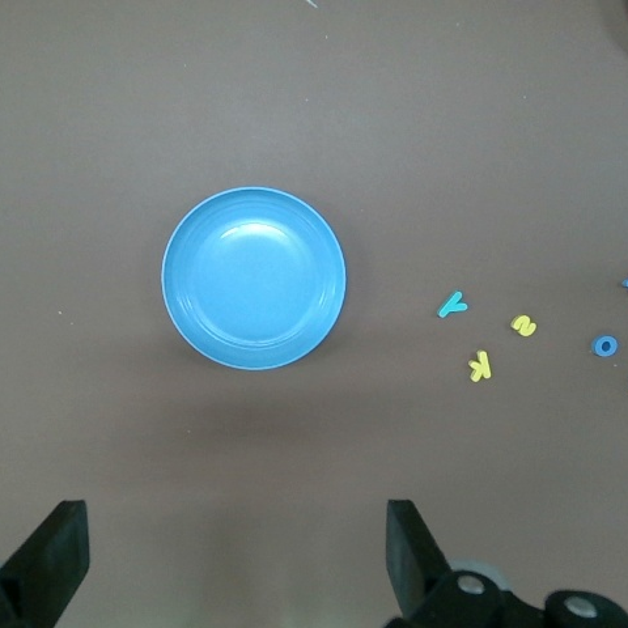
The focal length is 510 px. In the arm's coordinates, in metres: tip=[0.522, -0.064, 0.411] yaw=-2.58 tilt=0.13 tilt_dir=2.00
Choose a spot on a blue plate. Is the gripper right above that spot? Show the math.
Blue plate: pixel (255, 278)
Where the gripper would land: (268, 295)
Gap right in the image: about -0.013 m
Gap up in the image: about 0.020 m
Image right, in the arm's axes = (cos(yaw), sin(yaw)) = (cos(-2.58), sin(-2.58)) = (-0.846, -0.533)
Image up, in the arm's axes = (-sin(yaw), cos(yaw)) = (0.533, -0.846)
Move = gap right * image right + gap up * image up = -0.013 * (-0.846, -0.533) + 0.020 * (0.533, -0.846) = (0.022, -0.010) m
Target = tip + move = (0.522, -0.064) + (0.022, -0.010) = (0.544, -0.074) m
Length of the move = sqrt(0.022^2 + (-0.010)^2) = 0.024 m
Lined up (within 0.02 m)? 0.024 >= 0.02, so no
